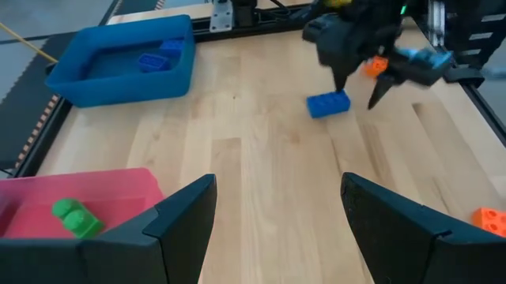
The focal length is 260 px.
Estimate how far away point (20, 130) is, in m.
1.711
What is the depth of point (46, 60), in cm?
217.4
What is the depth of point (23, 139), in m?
1.656
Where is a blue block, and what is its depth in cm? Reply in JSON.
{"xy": [328, 103], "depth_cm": 40.9}
